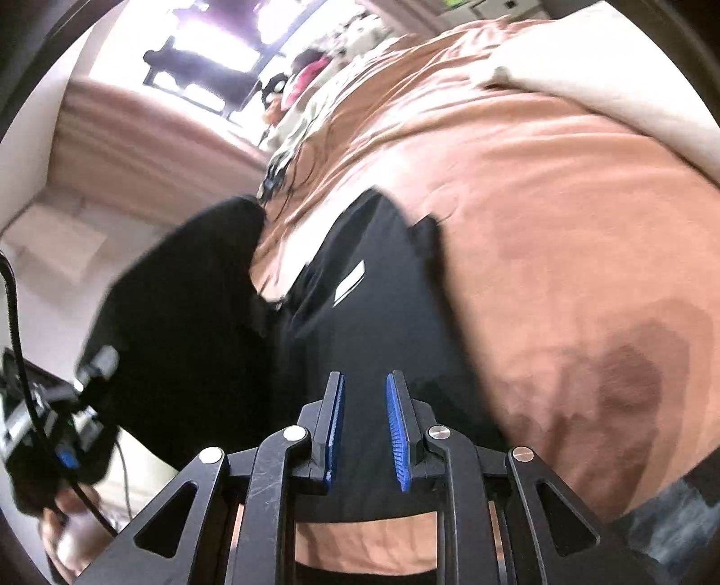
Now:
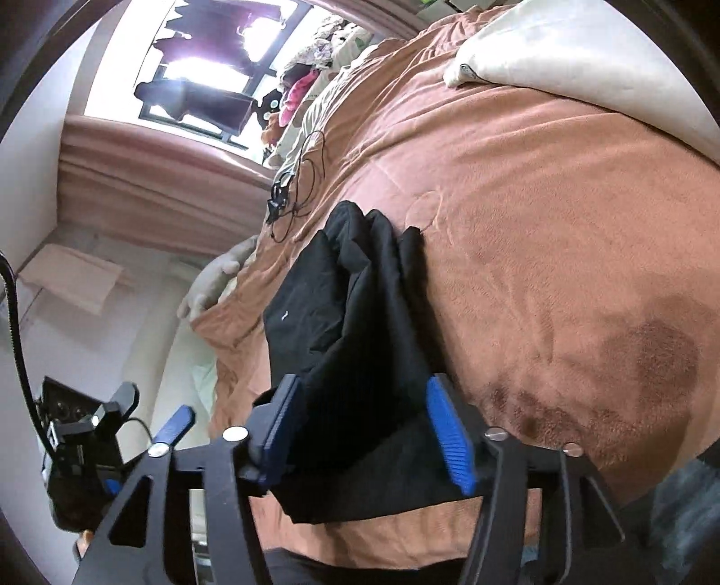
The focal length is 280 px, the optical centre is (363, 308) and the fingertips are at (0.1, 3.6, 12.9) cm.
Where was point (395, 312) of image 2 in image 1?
[417, 299]
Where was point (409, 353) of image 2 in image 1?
[436, 346]
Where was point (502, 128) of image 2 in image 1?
[534, 131]
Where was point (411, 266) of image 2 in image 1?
[429, 256]
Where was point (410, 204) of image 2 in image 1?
[426, 194]
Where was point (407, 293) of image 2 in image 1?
[426, 282]
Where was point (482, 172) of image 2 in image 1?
[512, 171]
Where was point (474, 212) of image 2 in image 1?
[502, 208]
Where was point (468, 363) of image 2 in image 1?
[492, 361]
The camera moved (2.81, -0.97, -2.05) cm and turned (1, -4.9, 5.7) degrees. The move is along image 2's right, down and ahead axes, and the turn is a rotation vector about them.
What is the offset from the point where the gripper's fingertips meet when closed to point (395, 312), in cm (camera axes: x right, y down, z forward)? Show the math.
Match in image 1: (417, 299)
Lens distortion: small
With the camera's turn undone = (417, 299) rotated by (-1, 4.9, -5.7) degrees = (441, 297)
Parallax in x = 441 - 395 = 46 px
Pixels from centre = 441 - 363 = 78 px
Depth = (focal length * move right - pixels from centre * move ahead) / parallax = (280 * 2.81 - 78 * (-2.05)) / 46 = (786.8 - (-159.9)) / 46 = 946.7 / 46 = 20.6 cm
Right of the camera = (x - centre x) * depth / focal length = (395 - 363) * 20.6 / 280 = 2.4 cm
Down from the camera = (y - centre y) * depth / focal length = (312 - 308) * 20.6 / 280 = 0.3 cm
From the fingertips = (right, down, depth) - fingertips = (2.4, 0.3, 20.6) - (0.1, 3.6, 12.9) = (2.3, -3.3, 7.7) cm
Between the fingers? no
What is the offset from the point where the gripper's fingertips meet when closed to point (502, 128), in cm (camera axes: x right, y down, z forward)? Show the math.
Match in image 1: (534, 131)
Lens distortion: too large to triangulate
Estimated depth ~ 19.2 cm
Right of the camera ~ 12.6 cm
Down from the camera ~ -16.5 cm
From the fingertips = (right, down, depth) - fingertips = (12.6, -16.5, 19.2) - (0.1, 3.6, 12.9) = (12.5, -20.1, 6.3) cm
Between the fingers? no
